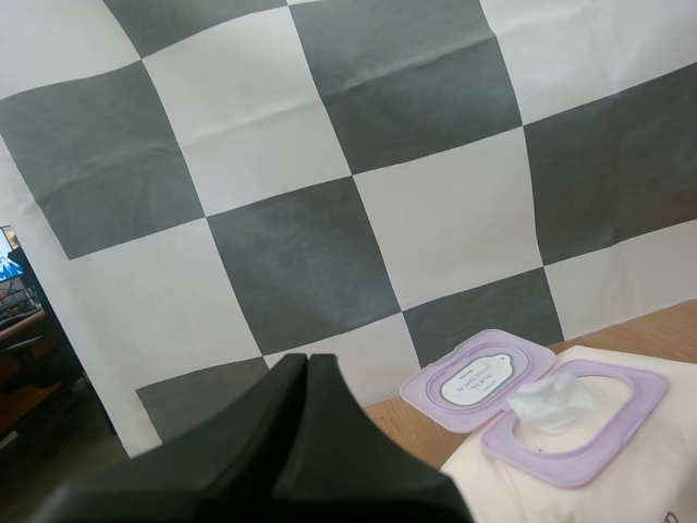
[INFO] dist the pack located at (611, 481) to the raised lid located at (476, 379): 4.5 inches
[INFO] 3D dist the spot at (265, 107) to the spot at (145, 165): 5.1 inches
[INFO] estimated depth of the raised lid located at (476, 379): 12.1 inches
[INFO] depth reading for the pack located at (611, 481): 7.9 inches
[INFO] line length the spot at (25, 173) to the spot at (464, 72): 16.4 inches
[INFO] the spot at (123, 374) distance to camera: 17.9 inches
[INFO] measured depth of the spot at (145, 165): 15.7 inches
